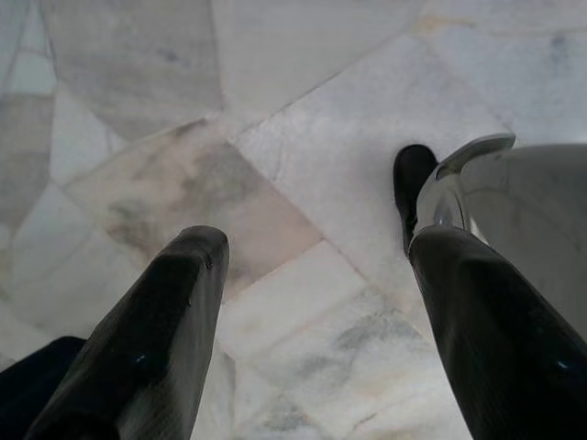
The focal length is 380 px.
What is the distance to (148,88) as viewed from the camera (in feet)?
2.092

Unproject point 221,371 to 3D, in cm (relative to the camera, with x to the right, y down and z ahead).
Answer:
(-15.0, 29.7, 72.5)

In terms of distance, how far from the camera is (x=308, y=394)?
0.701m

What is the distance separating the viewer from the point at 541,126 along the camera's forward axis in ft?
1.803

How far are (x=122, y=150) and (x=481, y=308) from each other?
2.336 feet

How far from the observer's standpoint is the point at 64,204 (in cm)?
71.7

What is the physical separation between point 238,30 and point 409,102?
0.970ft

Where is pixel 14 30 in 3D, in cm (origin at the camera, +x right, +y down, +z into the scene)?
(-51.3, -34.4, 66.4)

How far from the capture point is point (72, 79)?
0.661 m

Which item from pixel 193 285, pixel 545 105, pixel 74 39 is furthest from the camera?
pixel 74 39

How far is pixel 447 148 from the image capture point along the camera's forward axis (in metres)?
0.576

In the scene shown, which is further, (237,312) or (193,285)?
(237,312)

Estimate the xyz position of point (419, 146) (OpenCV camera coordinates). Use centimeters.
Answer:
(19.0, -11.7, 57.8)

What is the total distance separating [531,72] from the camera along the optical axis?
1.770ft

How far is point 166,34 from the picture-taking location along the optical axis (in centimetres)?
61.4

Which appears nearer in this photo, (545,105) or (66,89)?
(545,105)

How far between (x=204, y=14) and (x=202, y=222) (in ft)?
1.139

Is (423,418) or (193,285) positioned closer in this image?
(193,285)

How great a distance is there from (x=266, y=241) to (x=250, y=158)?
0.147m

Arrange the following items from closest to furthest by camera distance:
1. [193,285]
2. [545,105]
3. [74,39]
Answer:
[193,285] → [545,105] → [74,39]

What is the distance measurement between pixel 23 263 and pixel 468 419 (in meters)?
0.941

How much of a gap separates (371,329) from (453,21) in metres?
0.509

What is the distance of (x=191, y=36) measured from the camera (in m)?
0.607
